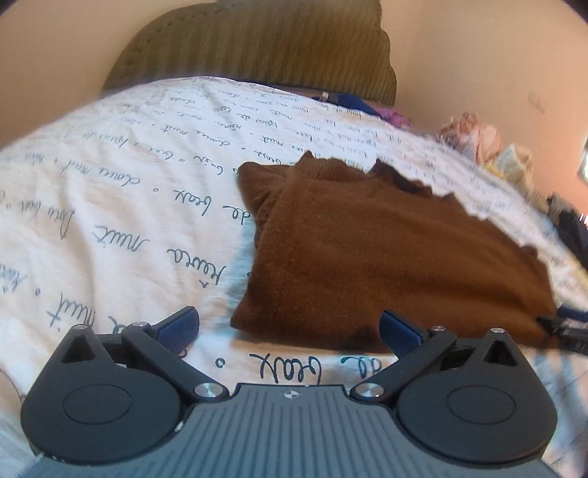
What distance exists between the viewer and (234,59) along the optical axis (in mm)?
885

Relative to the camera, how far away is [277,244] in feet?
0.585

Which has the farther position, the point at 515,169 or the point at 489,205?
the point at 515,169

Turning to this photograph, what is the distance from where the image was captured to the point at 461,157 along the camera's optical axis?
655mm

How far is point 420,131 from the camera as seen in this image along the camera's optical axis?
1.354 metres

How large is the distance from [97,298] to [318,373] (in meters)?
0.131

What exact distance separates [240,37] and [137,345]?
1.149 m

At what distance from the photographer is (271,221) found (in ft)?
0.629

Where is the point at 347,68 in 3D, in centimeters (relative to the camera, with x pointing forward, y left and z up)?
(136.2, -34.6, 106.6)

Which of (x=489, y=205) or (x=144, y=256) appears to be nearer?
(x=144, y=256)

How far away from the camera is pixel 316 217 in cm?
22.3

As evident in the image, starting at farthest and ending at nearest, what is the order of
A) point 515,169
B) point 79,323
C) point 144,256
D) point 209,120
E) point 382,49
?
point 382,49
point 515,169
point 209,120
point 144,256
point 79,323

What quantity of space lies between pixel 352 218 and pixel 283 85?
1200 millimetres

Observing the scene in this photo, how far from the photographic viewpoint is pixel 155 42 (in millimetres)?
634

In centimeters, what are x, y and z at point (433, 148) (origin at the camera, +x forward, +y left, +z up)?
(65.3, -39.9, 27.6)

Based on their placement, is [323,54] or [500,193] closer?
[500,193]

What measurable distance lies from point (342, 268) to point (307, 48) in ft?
4.342

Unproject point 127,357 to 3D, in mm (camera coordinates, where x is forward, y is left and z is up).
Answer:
(80, 58, -39)

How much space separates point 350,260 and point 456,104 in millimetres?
2253

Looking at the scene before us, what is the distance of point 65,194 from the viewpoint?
16.9cm

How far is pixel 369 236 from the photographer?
225 mm

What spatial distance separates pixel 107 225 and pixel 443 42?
2.554 metres

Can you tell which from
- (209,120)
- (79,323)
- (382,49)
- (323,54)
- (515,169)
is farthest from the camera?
(382,49)
